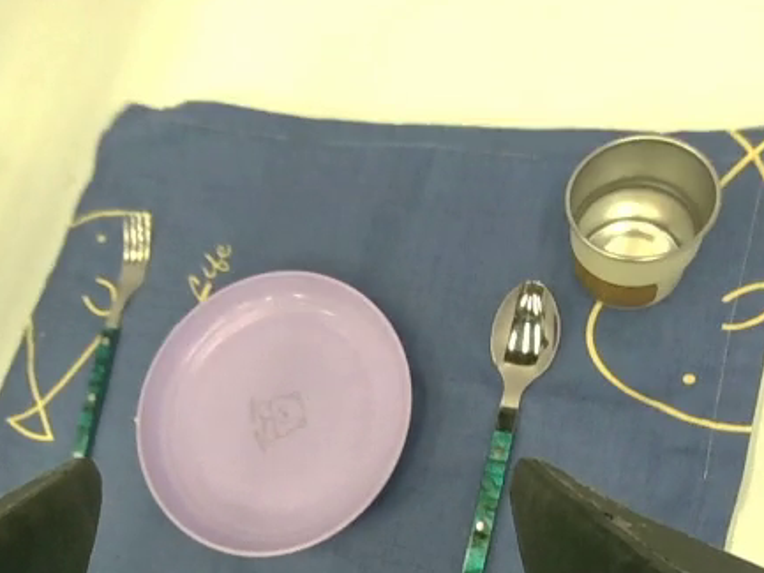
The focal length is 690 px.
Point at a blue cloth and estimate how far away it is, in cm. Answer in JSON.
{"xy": [433, 217], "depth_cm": 49.6}
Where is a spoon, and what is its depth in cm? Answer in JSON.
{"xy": [526, 323], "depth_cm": 42.6}
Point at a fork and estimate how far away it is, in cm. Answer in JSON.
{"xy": [138, 223], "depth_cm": 58.3}
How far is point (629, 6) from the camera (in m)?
0.500
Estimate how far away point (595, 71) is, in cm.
49.3
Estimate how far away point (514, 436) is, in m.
0.431
